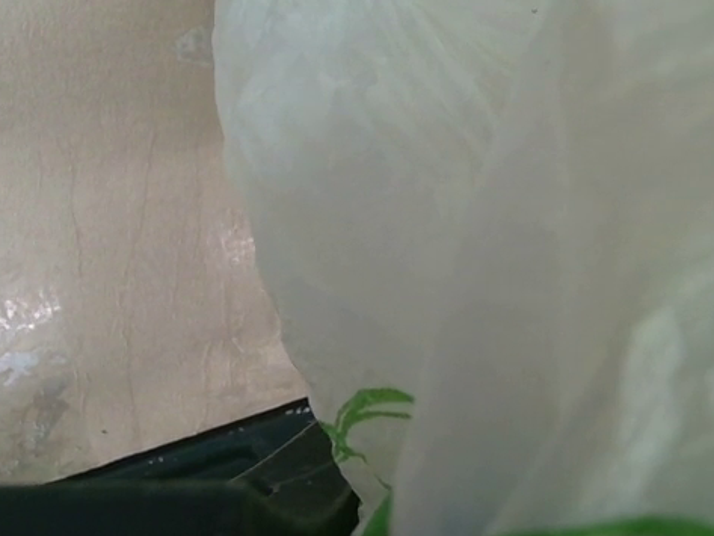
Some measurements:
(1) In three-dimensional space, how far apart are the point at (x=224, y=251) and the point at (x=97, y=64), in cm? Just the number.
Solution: 9.4
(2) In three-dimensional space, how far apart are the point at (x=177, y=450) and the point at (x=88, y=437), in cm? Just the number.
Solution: 4.1
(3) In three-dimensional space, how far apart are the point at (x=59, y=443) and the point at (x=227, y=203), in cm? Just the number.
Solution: 13.4
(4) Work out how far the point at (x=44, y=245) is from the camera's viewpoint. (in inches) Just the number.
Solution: 11.3
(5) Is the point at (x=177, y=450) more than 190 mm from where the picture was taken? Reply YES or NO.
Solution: YES
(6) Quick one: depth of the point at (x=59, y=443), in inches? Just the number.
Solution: 12.5
